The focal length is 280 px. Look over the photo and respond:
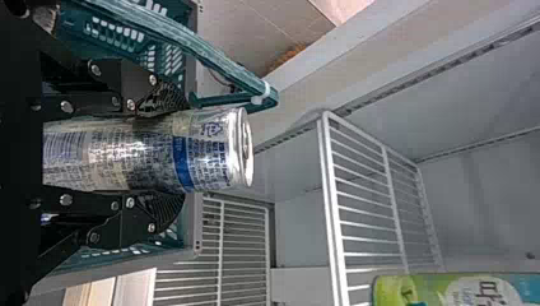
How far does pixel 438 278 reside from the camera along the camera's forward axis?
27.2cm

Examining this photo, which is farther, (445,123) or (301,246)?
(301,246)

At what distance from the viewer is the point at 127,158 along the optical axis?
0.14 metres

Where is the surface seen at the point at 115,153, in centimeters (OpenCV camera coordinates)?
(-8.1, 0.1, 14.1)

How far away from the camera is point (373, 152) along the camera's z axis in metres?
0.44

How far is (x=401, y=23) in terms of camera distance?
0.787 feet

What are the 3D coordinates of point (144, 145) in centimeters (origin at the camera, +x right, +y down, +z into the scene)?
(-6.7, -0.3, 14.2)

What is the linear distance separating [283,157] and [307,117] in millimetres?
147

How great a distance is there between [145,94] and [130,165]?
0.04 meters

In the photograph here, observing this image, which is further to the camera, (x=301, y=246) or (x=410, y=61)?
(x=301, y=246)

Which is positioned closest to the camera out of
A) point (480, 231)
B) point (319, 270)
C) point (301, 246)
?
point (480, 231)

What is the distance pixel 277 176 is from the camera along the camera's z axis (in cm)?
62.3

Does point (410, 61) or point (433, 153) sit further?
point (433, 153)

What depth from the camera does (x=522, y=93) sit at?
0.34 meters

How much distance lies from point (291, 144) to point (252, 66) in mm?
958

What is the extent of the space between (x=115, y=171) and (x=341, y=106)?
0.28 m

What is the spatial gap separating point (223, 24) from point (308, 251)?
912 mm

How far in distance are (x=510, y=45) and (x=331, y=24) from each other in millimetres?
944

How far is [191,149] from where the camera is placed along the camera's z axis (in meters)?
0.14

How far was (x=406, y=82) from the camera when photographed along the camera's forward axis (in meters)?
0.31

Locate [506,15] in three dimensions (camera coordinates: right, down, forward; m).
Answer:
(0.197, -0.115, 0.233)

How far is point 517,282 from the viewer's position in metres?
0.23

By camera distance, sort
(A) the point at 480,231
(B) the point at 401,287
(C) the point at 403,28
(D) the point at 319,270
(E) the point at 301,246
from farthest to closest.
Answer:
(E) the point at 301,246 → (D) the point at 319,270 → (A) the point at 480,231 → (B) the point at 401,287 → (C) the point at 403,28
